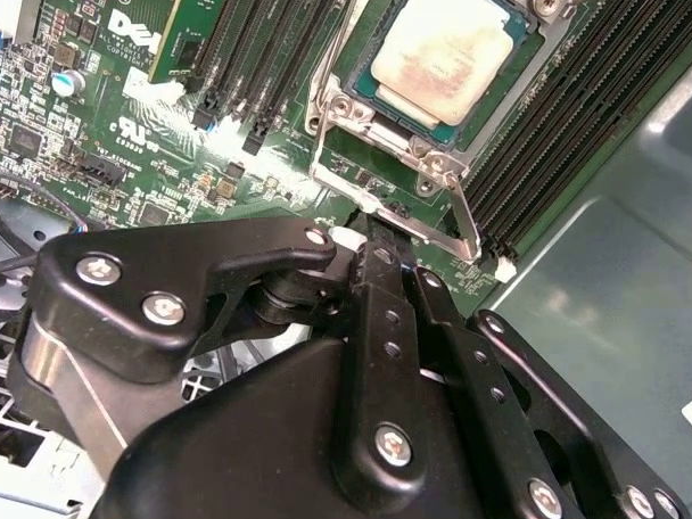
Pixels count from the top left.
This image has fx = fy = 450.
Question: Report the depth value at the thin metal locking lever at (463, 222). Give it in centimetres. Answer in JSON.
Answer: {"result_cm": 19.4}

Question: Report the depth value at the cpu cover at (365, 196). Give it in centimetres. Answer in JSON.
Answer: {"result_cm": 16.9}

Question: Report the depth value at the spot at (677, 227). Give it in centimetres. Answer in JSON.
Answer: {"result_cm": 15.6}

